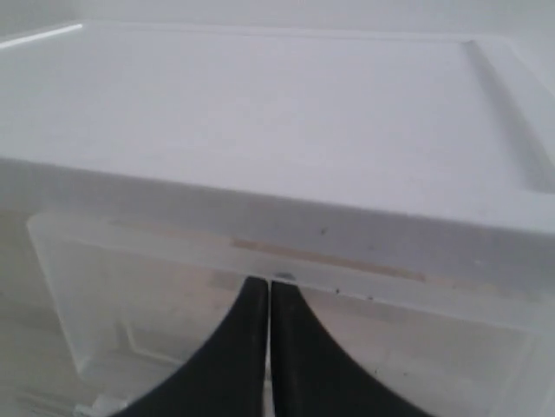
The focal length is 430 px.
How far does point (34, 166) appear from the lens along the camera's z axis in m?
0.140

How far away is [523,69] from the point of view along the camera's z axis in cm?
22.9

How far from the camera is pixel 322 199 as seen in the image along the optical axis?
0.375 feet

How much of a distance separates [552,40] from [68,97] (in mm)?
298

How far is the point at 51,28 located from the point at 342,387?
37.2 cm

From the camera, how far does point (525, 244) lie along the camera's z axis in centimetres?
10.2

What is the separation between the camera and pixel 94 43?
0.979 ft

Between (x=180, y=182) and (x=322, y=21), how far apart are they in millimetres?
240

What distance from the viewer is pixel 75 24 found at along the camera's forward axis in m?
0.361

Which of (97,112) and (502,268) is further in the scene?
(97,112)

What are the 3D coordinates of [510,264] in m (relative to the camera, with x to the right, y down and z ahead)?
(0.057, 0.018, 0.105)

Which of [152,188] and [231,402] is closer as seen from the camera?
[231,402]

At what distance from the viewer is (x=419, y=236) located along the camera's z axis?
0.109m

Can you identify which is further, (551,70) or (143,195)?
(551,70)

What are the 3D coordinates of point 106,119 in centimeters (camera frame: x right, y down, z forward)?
(-6.8, -2.9, 17.2)

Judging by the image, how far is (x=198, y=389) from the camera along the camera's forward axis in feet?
0.214

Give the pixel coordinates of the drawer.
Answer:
(130, 287)

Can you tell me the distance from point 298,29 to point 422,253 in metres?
0.258
